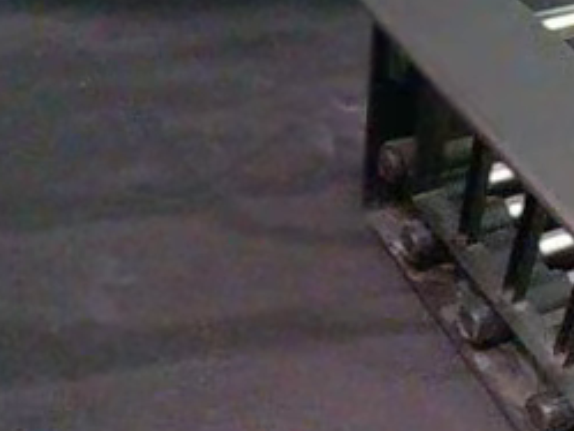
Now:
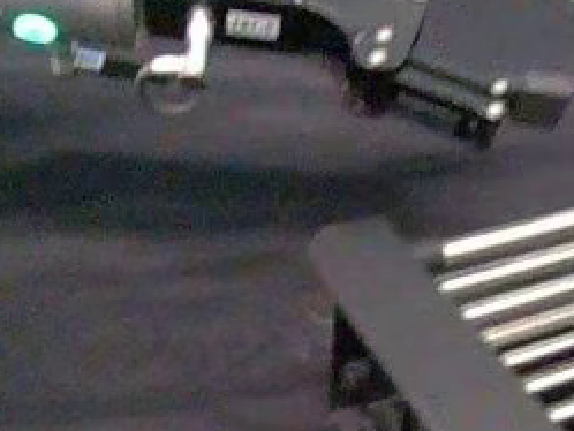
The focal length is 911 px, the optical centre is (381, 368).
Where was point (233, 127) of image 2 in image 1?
out of view
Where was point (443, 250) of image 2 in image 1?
out of view
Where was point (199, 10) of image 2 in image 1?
out of view
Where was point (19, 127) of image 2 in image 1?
out of view
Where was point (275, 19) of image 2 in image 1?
out of view
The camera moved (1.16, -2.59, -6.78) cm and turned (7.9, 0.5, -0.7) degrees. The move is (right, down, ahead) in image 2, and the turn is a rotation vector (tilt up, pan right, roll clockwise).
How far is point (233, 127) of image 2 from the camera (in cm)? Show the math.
Match in image 1: out of view, so can't triangulate
Depth by eye ≈ 51.0 cm
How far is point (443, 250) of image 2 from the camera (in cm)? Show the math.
Match in image 1: out of view, so can't triangulate
Depth by eye ≈ 30.3 cm
